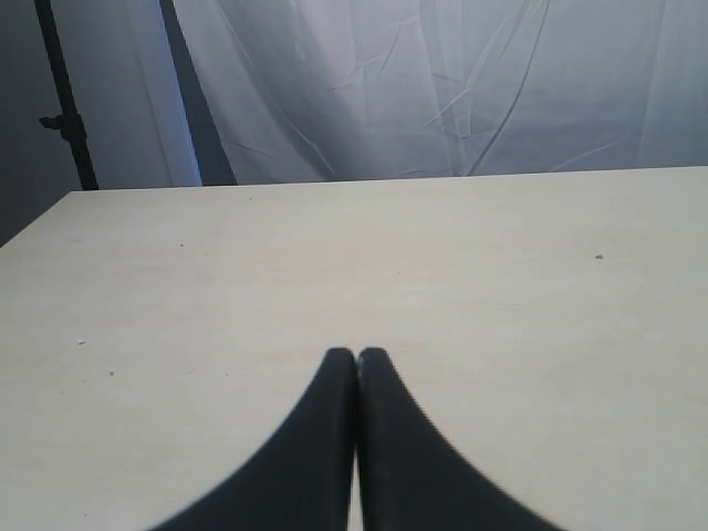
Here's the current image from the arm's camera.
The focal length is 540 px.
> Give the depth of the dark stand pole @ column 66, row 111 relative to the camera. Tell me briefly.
It's about 0.743 m away.
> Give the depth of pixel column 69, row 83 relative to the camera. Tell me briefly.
It's about 0.746 m away.
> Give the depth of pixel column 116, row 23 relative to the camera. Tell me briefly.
It's about 0.805 m away.
